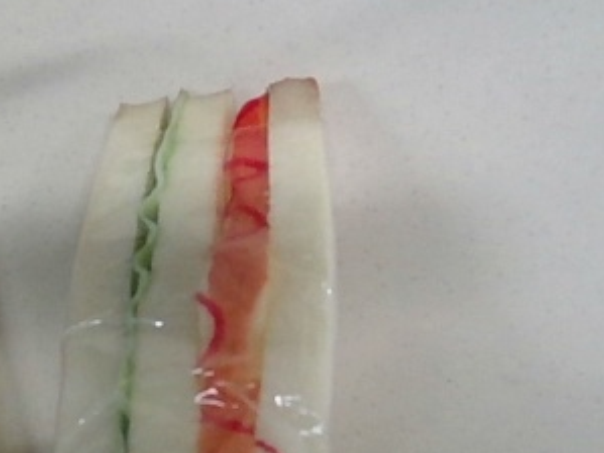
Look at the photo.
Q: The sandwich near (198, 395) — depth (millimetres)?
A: approximately 125 millimeters
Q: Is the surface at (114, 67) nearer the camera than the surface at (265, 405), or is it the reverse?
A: the surface at (265, 405)
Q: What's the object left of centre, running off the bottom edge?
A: a layered sandwich in clear plastic
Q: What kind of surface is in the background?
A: plain off-white surface with faint specks
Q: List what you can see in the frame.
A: a sandwich in clear wrap on a pale surface
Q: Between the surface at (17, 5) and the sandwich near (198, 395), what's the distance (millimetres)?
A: approximately 110 millimeters
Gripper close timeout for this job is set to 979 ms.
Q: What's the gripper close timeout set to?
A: 979 ms
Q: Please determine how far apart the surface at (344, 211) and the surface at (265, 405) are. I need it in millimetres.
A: approximately 74 millimeters
